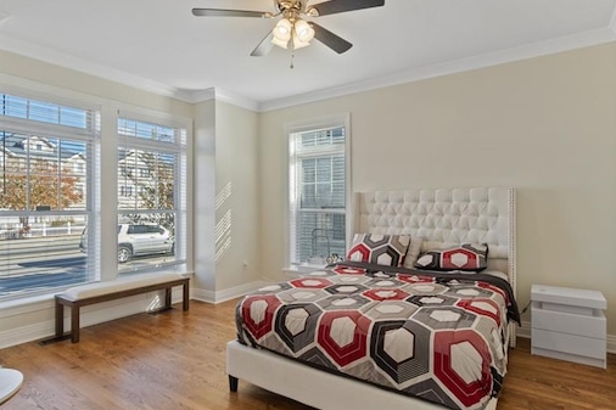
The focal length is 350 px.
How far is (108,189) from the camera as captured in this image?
13.7ft

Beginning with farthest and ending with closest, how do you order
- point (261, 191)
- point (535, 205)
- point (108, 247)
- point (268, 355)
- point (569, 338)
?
1. point (261, 191)
2. point (108, 247)
3. point (535, 205)
4. point (569, 338)
5. point (268, 355)

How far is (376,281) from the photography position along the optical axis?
2.95 meters

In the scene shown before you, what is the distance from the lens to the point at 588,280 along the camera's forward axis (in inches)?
121

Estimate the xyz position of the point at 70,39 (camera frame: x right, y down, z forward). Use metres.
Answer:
(-2.20, -1.54, 3.41)

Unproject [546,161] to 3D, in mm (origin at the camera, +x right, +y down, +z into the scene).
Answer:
(2288, -419, 3273)

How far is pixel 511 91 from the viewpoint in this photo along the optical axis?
345 centimetres

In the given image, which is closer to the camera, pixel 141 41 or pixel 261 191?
pixel 141 41

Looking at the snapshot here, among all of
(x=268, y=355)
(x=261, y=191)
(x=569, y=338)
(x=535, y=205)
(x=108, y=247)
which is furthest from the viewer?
(x=261, y=191)

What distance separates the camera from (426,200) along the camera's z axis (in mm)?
3868

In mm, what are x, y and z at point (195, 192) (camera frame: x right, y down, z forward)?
(-1576, -169, 5066)

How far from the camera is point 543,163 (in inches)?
129

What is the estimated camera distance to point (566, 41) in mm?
3148

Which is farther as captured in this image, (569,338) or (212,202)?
(212,202)

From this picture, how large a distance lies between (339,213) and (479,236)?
1.87 m

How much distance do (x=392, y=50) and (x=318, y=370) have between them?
9.84ft

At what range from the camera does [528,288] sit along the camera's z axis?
11.0 ft

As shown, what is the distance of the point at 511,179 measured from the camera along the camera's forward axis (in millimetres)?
3445

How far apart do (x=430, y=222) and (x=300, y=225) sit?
6.57 feet

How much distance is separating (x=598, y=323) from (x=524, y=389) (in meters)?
0.89

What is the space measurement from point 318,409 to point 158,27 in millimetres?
3255

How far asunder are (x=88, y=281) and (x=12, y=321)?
0.74 m

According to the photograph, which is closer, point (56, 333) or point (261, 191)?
point (56, 333)
